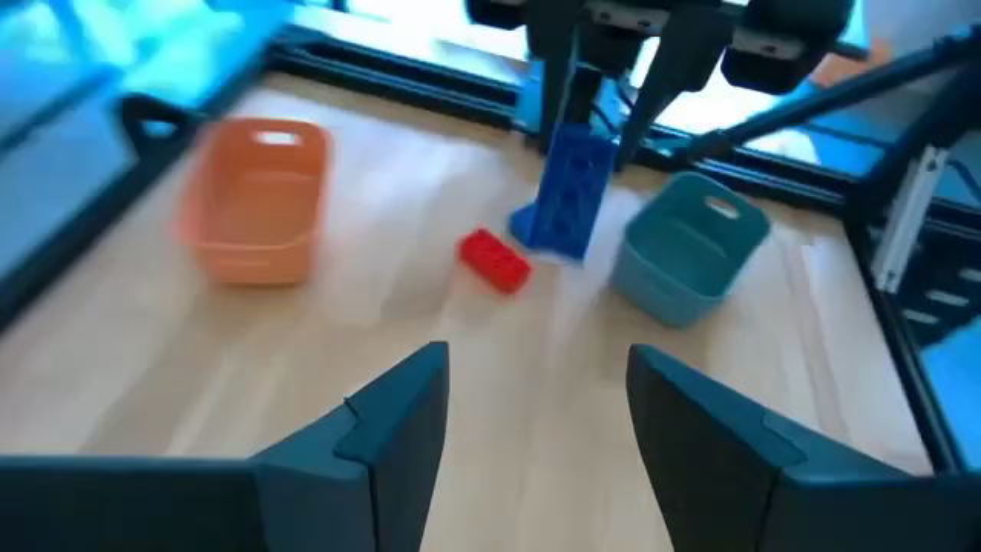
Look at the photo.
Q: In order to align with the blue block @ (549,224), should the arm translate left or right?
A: Right
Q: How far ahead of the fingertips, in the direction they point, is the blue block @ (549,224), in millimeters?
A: 159mm
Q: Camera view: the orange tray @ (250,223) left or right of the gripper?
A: Left
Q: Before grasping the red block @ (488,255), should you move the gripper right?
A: No
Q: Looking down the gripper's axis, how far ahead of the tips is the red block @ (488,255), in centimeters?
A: 33.0cm
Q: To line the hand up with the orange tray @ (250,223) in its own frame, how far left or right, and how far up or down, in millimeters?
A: Left 233mm and down 48mm
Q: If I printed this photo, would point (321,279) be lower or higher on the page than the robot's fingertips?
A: Higher
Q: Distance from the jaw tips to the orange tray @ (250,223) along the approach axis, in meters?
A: 0.340m
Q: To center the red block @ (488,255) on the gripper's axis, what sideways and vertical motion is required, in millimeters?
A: Left 18mm and down 75mm
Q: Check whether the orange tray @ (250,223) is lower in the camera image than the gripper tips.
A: No
